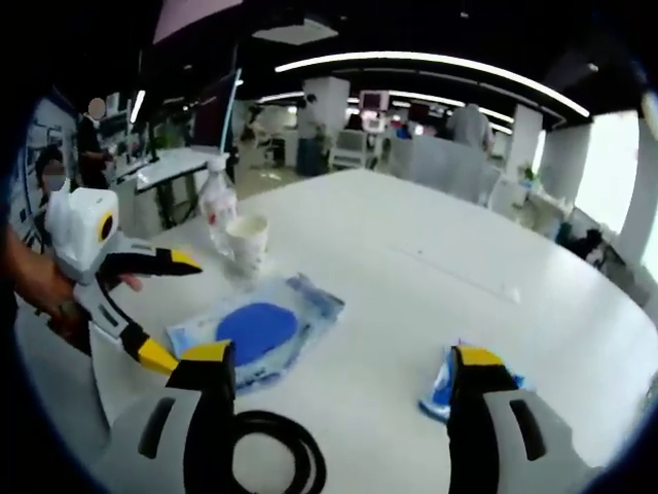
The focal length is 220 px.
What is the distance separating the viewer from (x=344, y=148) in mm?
2700

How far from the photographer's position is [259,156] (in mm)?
3948

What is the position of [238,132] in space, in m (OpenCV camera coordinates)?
(-2.320, -2.718, 4.109)

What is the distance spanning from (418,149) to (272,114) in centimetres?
435.9

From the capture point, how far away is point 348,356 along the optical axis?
9.14 inches

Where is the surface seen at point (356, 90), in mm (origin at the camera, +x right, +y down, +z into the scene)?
(445, -4060, 4436)

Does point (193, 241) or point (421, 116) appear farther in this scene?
point (421, 116)

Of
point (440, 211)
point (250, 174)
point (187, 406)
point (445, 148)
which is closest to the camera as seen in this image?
point (187, 406)

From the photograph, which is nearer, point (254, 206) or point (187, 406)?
point (187, 406)

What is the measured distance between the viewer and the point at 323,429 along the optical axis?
0.156 metres

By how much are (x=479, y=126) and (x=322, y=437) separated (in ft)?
8.874

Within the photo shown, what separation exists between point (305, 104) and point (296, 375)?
12.895ft

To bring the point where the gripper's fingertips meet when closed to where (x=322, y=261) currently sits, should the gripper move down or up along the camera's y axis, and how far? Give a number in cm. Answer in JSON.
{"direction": "up", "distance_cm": 3.5}

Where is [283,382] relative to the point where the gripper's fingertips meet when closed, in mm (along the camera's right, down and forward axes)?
(-70, 85, 68)

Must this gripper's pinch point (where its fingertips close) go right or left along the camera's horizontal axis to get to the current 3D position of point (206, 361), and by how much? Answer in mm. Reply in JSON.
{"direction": "left", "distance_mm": 67}

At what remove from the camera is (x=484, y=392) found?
0.184ft

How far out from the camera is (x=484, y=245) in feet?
1.605

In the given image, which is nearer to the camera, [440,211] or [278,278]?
[278,278]

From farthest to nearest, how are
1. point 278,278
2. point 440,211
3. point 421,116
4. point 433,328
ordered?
1. point 421,116
2. point 440,211
3. point 278,278
4. point 433,328

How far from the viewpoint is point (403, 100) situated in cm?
422.7

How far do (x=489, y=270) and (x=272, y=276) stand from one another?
0.440 m

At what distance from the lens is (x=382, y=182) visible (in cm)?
86.2

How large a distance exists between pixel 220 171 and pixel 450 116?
262.4 centimetres

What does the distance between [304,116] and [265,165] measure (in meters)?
1.349

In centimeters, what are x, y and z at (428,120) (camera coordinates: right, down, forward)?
(130.9, -189.1, 259.3)

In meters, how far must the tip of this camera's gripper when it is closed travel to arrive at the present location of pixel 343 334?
0.139

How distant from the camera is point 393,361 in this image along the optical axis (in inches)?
8.96
